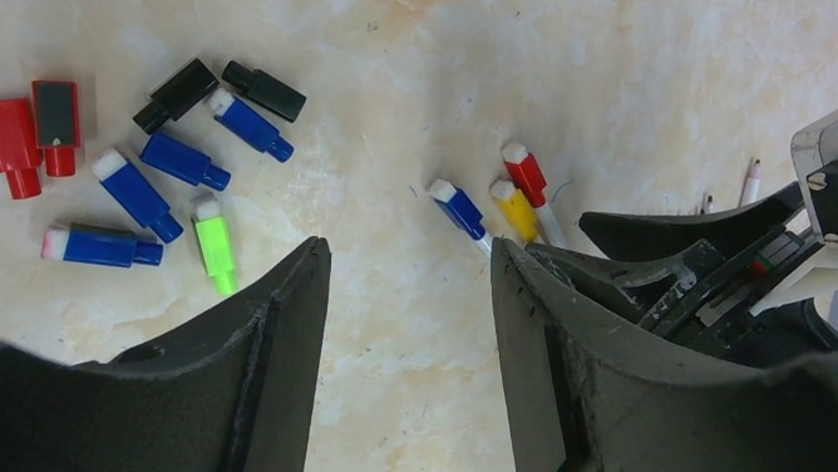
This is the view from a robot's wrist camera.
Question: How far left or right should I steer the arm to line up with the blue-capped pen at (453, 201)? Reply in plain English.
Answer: That's 2.2 cm right.

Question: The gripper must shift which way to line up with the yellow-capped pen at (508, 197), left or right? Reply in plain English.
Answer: Should be right.

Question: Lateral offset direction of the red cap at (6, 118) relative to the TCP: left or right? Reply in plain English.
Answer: Hmm, left.

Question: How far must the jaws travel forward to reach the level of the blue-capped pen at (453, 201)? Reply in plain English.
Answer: Something like 8.8 cm.

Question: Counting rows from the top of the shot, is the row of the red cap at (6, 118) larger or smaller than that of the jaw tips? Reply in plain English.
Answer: The row number is smaller for the red cap at (6, 118).

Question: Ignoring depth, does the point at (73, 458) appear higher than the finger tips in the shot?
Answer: No.

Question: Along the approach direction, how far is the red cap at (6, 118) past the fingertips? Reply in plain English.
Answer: 4.9 cm along the approach axis.

